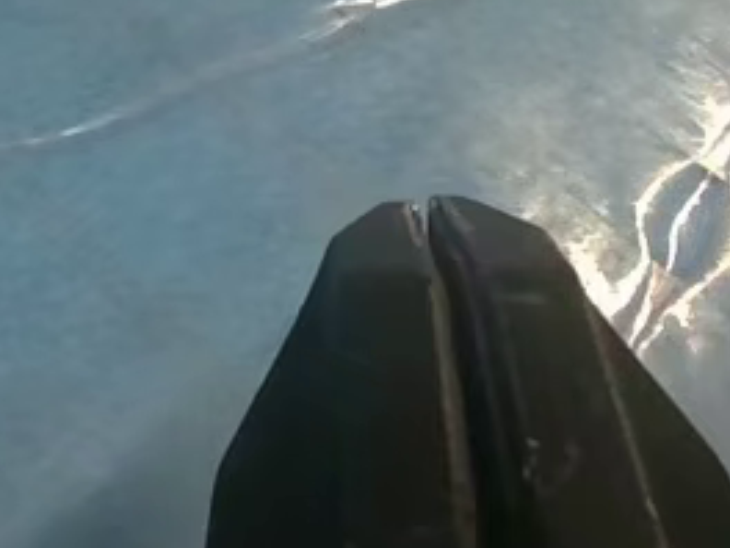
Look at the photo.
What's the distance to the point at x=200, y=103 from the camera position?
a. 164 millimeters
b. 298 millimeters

a

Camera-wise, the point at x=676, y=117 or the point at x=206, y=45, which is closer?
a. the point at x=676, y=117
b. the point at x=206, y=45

b

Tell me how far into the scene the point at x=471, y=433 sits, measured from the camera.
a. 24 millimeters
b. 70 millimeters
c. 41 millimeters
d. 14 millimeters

b

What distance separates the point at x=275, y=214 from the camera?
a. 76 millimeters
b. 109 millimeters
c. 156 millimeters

c

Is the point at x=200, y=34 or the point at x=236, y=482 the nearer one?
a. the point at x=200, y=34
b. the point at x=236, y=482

b

